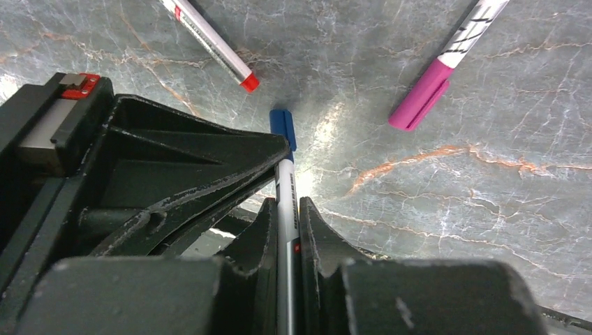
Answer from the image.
1. is the camera less than 0.078 meters away from the surface at (275, 137)
no
2. Where along the depth axis is the surface at (585, 158), counting from the camera? Answer in a sentence.
I'd estimate 0.174 meters.
3. How far off is the surface at (56, 76) from whoever took this picture? Tell me briefly.
About 0.111 meters.
4. Camera-to-surface at (37, 80) range? Answer in a sentence.
The surface at (37, 80) sits about 0.199 meters away.
5. Which is closer to the camera if you compare the surface at (183, 195) and the surface at (454, 76)? Tell me briefly.
The surface at (183, 195).
6. Between the surface at (56, 76) and the surface at (275, 137), how far is it? Tell me briefly.
Estimated: 0.094 meters.
7. For this image, determine the depth of the surface at (86, 232). Answer in a sentence.
The camera is 0.091 meters from the surface at (86, 232).
